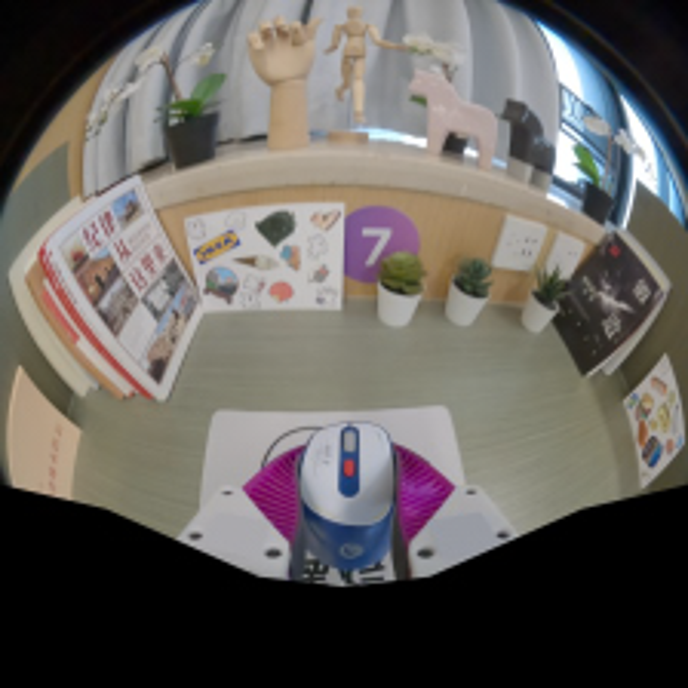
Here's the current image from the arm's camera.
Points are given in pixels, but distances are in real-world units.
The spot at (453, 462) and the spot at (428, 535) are two hundred two millimetres apart.
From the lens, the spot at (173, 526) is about one hundred seventy-three millimetres away.
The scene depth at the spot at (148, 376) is two hundred forty-three millimetres.
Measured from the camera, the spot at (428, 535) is sixty-five millimetres away.
